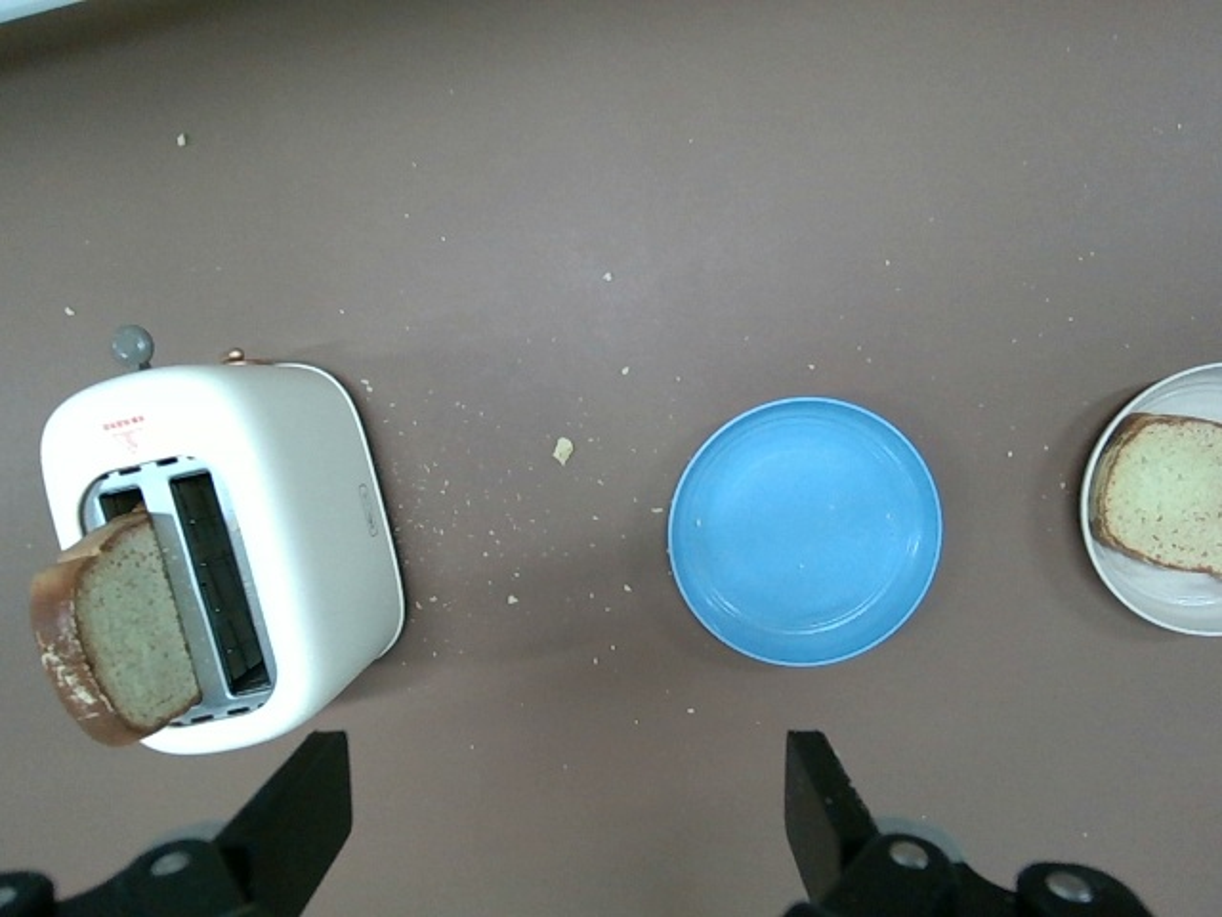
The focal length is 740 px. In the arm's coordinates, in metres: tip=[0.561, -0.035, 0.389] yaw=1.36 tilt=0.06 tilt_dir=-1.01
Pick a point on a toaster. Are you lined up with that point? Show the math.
Toaster: pixel (243, 457)
Where the gripper would land: (628, 479)
Error right in the picture ≈ -0.205 m
Error up in the picture ≈ 0.038 m
Picture right, in the arm's axes = (cos(yaw), sin(yaw)) = (cos(1.36), sin(1.36)) = (0.209, 0.978)
Picture up, in the arm's axes = (-sin(yaw), cos(yaw)) = (-0.978, 0.209)
Move = error right · picture right + error up · picture up = -0.205 · (0.209, 0.978) + 0.038 · (-0.978, 0.209) = (-0.080, -0.193) m
Goal = tip + move = (0.561, -0.035) + (-0.080, -0.193) = (0.481, -0.228) m
Distance to move = √((-0.080)² + (-0.193)²) = 0.209 m
Lined up (within 0.02 m)? 0.209 ≥ 0.02, so no
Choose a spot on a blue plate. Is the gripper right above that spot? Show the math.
Blue plate: pixel (804, 511)
Where the gripper would land: (628, 479)
Error right in the picture ≈ 0.131 m
Error up in the picture ≈ -0.025 m
Picture right, in the arm's axes = (cos(yaw), sin(yaw)) = (cos(1.36), sin(1.36)) = (0.209, 0.978)
Picture up, in the arm's axes = (-sin(yaw), cos(yaw)) = (-0.978, 0.209)
Move = error right · picture right + error up · picture up = 0.131 · (0.209, 0.978) + (-0.025) · (-0.978, 0.209) = (0.052, 0.123) m
Goal = tip + move = (0.561, -0.035) + (0.052, 0.123) = (0.613, 0.088) m
Distance to move = √(0.052² + 0.123²) = 0.134 m
Lined up (within 0.02 m)? 0.134 ≥ 0.02, so no
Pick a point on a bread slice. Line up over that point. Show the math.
Bread slice: pixel (104, 612)
Where the gripper would land: (628, 479)
Error right in the picture ≈ -0.249 m
Error up in the picture ≈ -0.030 m
Picture right, in the arm's axes = (cos(yaw), sin(yaw)) = (cos(1.36), sin(1.36)) = (0.209, 0.978)
Picture up, in the arm's axes = (-sin(yaw), cos(yaw)) = (-0.978, 0.209)
Move = error right · picture right + error up · picture up = -0.249 · (0.209, 0.978) + (-0.030) · (-0.978, 0.209) = (-0.023, -0.250) m
Goal = tip + move = (0.561, -0.035) + (-0.023, -0.250) = (0.538, -0.285) m
Distance to move = √((-0.023)² + (-0.250)²) = 0.251 m
Lined up already (within 0.02 m)? 0.251 ≥ 0.02, so no
